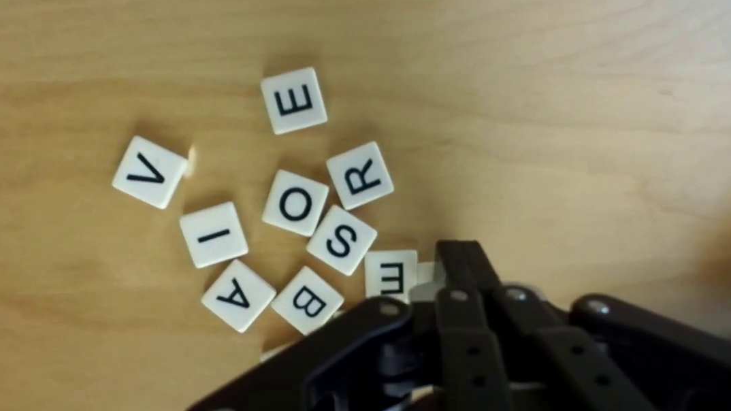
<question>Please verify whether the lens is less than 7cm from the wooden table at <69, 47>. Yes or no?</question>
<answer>No</answer>
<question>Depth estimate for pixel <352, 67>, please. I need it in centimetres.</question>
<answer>About 17.2cm</answer>
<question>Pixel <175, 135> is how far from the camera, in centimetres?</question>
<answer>About 16.9cm</answer>
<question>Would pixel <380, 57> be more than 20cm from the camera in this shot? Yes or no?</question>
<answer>No</answer>
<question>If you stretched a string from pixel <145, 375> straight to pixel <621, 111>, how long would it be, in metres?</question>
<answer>About 0.193m</answer>
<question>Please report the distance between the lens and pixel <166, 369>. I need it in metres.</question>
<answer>About 0.174m</answer>
